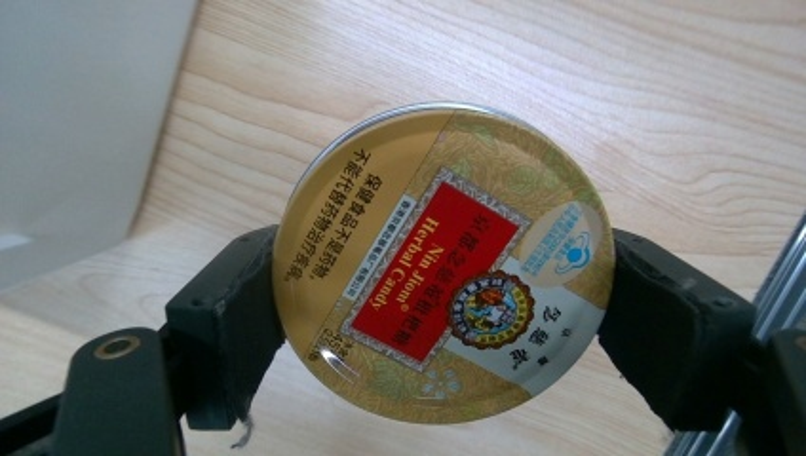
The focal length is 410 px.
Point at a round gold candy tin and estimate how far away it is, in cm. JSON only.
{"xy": [443, 266], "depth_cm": 7.2}
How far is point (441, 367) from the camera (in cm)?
7.9
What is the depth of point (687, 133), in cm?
18.3
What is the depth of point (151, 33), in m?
0.172
